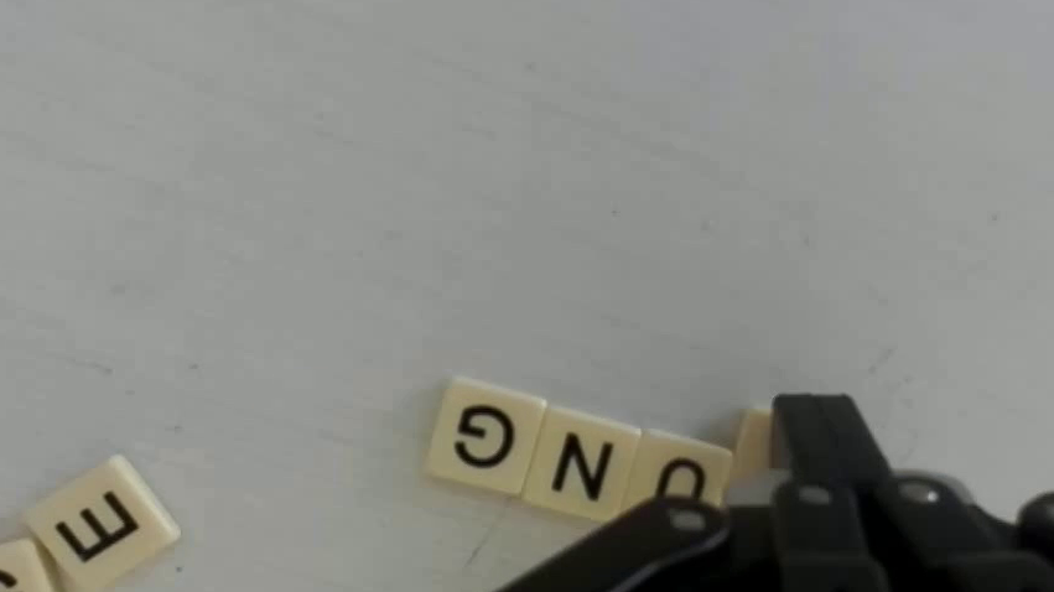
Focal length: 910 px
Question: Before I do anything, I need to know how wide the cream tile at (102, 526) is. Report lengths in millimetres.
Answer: about 20 millimetres

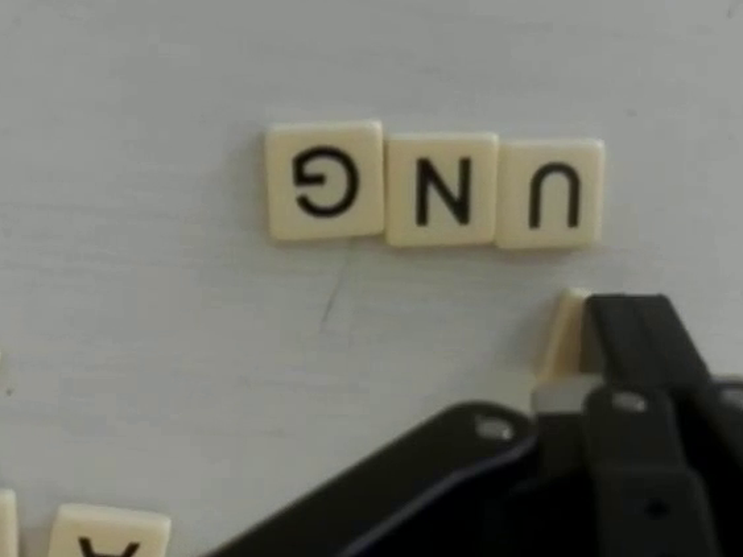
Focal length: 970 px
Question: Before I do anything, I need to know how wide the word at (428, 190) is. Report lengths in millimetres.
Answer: about 19 millimetres

